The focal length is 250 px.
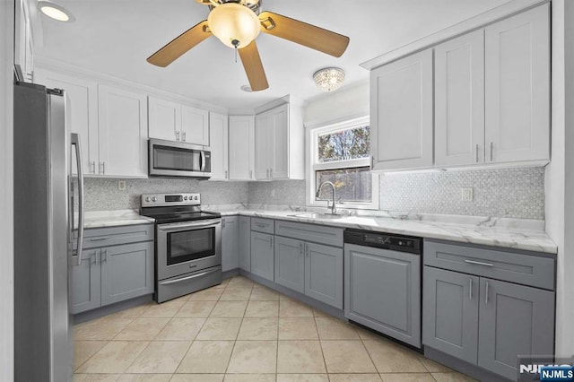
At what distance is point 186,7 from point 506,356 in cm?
282

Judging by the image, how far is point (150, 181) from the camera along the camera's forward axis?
324 centimetres

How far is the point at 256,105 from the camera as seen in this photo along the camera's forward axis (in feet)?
11.7

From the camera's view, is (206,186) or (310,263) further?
(206,186)

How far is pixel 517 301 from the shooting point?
4.56ft

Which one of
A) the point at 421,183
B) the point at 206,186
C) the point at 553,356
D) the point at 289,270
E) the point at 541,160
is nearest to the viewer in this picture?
the point at 553,356

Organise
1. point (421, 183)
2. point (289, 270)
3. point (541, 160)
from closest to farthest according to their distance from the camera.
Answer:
point (541, 160) < point (421, 183) < point (289, 270)

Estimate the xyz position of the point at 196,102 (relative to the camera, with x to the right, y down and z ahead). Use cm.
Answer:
(-118, -116, 333)

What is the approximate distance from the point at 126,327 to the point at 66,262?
1266 mm

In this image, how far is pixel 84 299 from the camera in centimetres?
225

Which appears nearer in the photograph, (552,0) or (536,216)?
(552,0)

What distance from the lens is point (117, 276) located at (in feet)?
8.00

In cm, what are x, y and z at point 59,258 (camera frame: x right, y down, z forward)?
(-109, 32, 122)

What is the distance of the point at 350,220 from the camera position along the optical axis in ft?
8.13

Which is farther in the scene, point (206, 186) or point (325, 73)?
point (206, 186)

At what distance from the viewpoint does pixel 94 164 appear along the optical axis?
255 centimetres

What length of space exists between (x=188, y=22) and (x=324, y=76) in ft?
4.06

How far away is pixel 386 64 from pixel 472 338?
7.03ft

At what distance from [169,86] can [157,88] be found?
16 centimetres

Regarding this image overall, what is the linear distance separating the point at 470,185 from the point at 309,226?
1.39 meters

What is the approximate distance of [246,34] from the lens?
134cm

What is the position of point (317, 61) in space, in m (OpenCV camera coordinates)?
(0.28, -1.19, 2.33)

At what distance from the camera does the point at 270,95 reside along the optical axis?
320 centimetres
